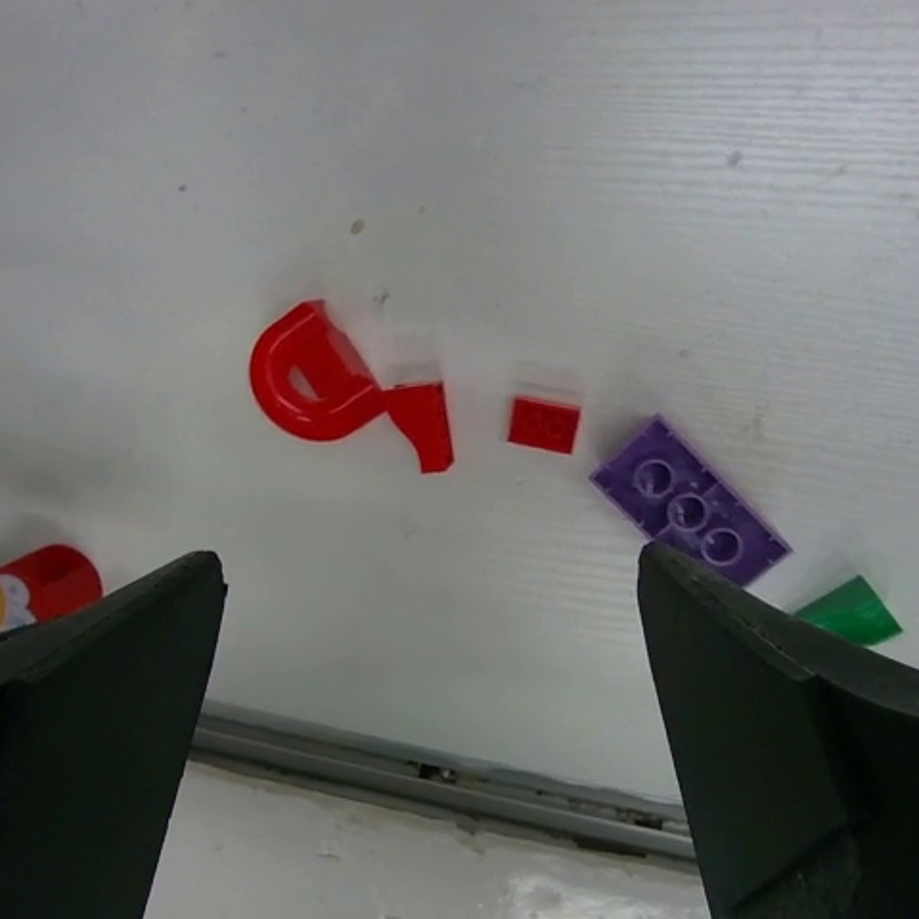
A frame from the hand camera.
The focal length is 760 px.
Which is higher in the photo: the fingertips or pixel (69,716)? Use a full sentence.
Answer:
In the photo, the fingertips appear higher than pixel (69,716).
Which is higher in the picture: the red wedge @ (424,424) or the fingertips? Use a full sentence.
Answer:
In the picture, the red wedge @ (424,424) appears higher than the fingertips.
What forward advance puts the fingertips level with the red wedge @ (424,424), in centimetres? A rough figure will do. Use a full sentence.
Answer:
The forward offset of the red wedge @ (424,424) from the gripper's fingertips along the approach axis is 10 cm.
